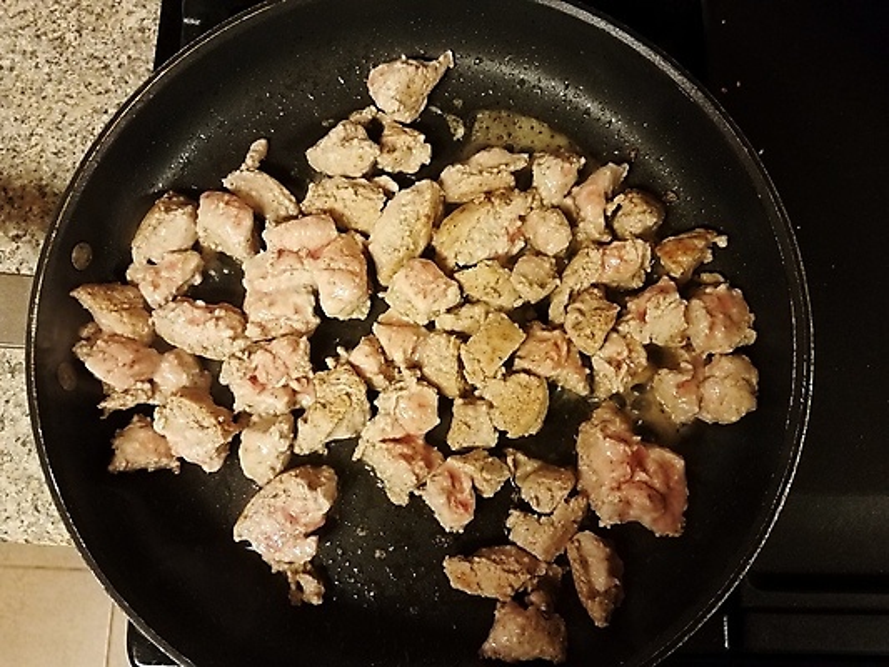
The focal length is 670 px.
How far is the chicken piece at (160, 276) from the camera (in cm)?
30.3
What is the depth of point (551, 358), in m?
0.285
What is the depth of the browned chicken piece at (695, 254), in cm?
30.3
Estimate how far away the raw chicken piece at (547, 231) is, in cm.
31.1
